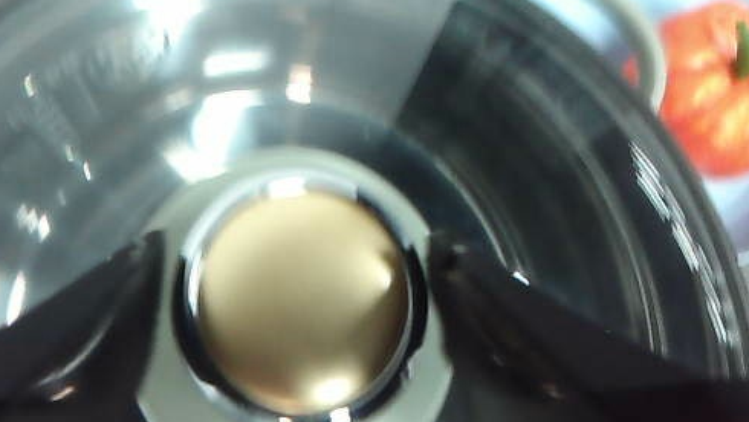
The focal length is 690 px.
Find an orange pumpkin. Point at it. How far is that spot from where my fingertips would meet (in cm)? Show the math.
Where the fingertips would meet: at (296, 251), depth: about 13.3 cm
Orange pumpkin: at (719, 101), depth: about 31.5 cm
Forward = object depth - fingertip depth = 31.5 - 13.3 = 18.2 cm
Right of the fingertips: about 19.1 cm
Down from the fingertips: about -3.1 cm
Distance = sqrt(forward^2 + right^2 + down^2) = sqrt(18.2^2 + 19.1^2 + (-3.1)^2) = 26.6 cm
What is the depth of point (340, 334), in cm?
12.3
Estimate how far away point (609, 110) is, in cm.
20.8
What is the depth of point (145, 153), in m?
0.247
